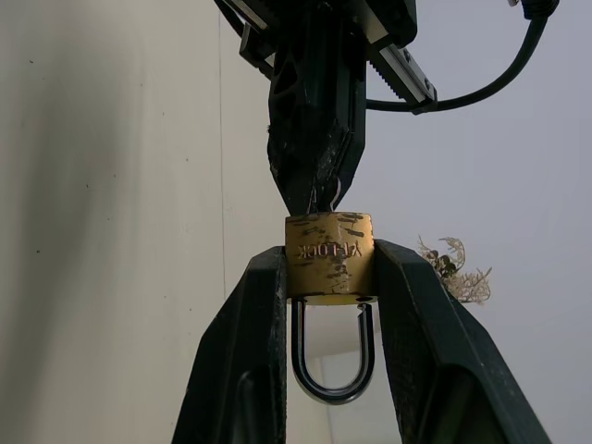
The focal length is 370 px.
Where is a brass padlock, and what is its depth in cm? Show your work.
Pixel: (329, 245)
Endpoints: (328, 212), (331, 304)
Size in pixels = sqrt((331 - 328)^2 + (304 - 212)^2) = 92 px
True size: about 2.4 cm
Depth = focal length * true size / size in pixels = 370 * 2.4 / 92 = 9.7 cm
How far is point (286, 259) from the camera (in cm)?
9.7
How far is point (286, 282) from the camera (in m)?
0.09
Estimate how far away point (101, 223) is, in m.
0.22
